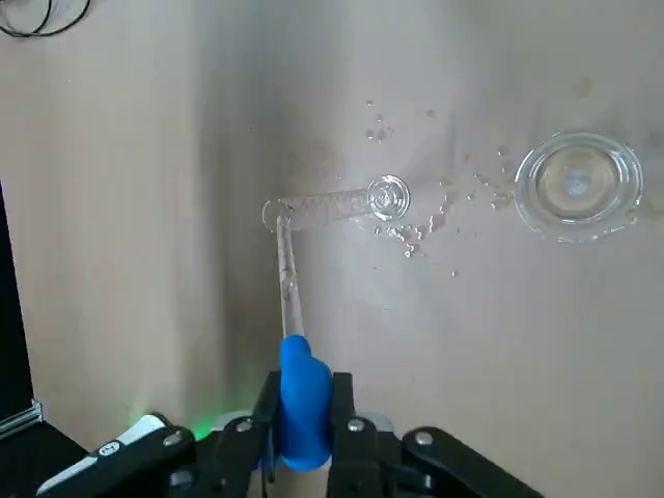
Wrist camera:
Okay, pixel (431, 62) versus pixel (337, 280): which one's closer to the camera?
1. pixel (337, 280) 2. pixel (431, 62)
2. pixel (431, 62)
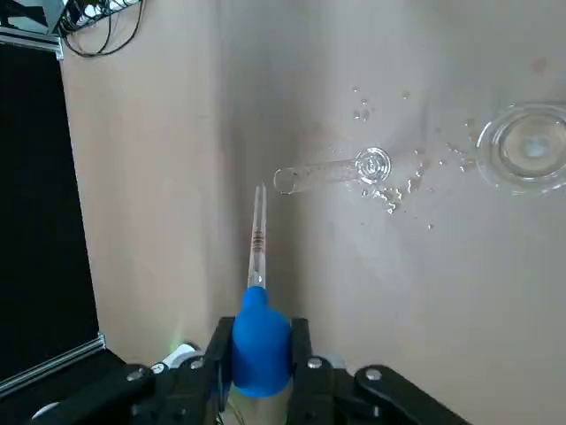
Okay, the pipette at (258, 235) versus pixel (43, 86): which one's closer to the camera?
1. the pipette at (258, 235) 2. pixel (43, 86)
1. the pipette at (258, 235)
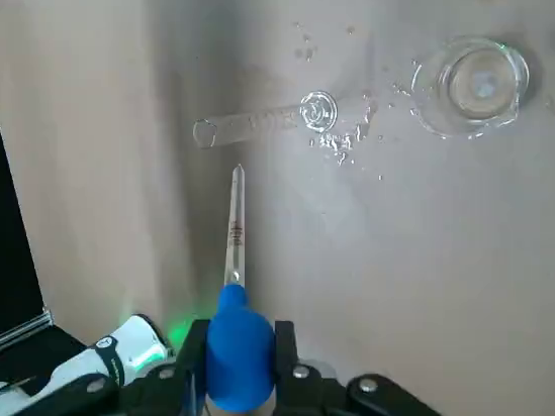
Okay, the pipette at (238, 347) versus pixel (25, 161): which one's closer to the camera?
1. the pipette at (238, 347) 2. pixel (25, 161)
1. the pipette at (238, 347)
